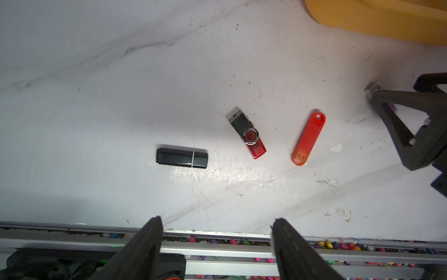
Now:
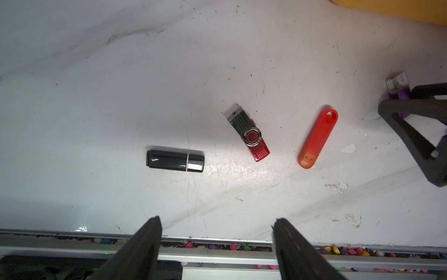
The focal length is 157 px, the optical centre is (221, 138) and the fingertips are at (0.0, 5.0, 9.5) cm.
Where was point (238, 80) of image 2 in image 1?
[238, 87]
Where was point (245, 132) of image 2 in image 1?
[244, 132]
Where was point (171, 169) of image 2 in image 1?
[178, 165]
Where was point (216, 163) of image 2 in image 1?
[218, 161]
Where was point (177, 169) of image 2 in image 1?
[184, 165]
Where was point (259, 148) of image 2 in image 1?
[257, 147]
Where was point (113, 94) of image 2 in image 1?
[128, 98]
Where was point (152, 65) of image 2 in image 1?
[163, 73]
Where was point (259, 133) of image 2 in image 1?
[257, 133]
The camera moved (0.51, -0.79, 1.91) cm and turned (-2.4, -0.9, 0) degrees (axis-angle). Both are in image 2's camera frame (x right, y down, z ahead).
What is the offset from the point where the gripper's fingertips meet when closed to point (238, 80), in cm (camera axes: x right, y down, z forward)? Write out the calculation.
Same point in image 1: (238, 87)
Lens distortion: small
With the camera's turn undone = (238, 87) rotated by (2.4, 0.9, 0) degrees = (241, 80)
Shift in x = 241 - 238 = 3 px, too small to triangulate
Depth ≈ 15.1 cm
Right of the camera ≈ 1.7 cm
Down from the camera ≈ -5.1 cm
From the fingertips = (right, down, depth) - fingertips = (1.7, -5.1, 15.1) - (0.0, 5.0, 9.5) = (1.7, -10.1, 5.6) cm
Between the fingers? no
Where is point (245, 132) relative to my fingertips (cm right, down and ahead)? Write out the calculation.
Same point in image 1: (244, 132)
Lens distortion: small
With the camera's turn undone = (244, 132) rotated by (2.4, 0.9, 0) degrees = (247, 125)
Shift in y = 125 - 132 = -7 px, too small to triangulate
Depth ≈ 15.5 cm
Right of the camera = (x - centre x) · depth / focal length = (245 - 221) · 15.5 / 157 = 2.4 cm
Down from the camera = (y - centre y) · depth / focal length = (132 - 138) · 15.5 / 157 = -0.6 cm
From the fingertips = (right, down, depth) - fingertips = (2.4, -0.6, 15.5) - (0.0, 5.0, 9.5) = (2.4, -5.6, 6.0) cm
Between the fingers? no
